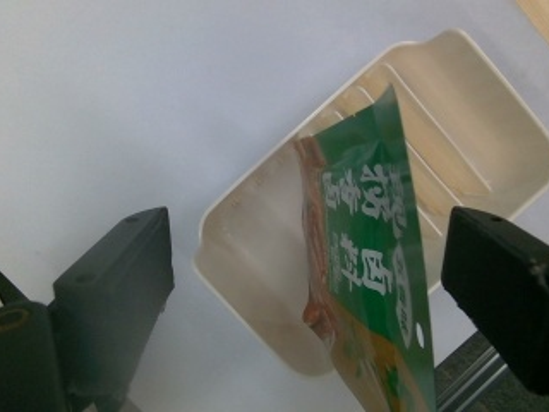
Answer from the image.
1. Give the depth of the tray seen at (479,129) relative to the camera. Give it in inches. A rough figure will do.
Around 12 inches
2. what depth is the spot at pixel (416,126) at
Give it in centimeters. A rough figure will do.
Around 30 centimeters
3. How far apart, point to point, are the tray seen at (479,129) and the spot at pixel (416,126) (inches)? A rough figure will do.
Around 2 inches
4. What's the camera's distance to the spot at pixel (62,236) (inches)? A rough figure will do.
Around 13 inches
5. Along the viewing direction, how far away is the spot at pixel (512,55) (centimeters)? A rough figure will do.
Around 33 centimeters
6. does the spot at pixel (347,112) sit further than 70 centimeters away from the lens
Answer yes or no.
No
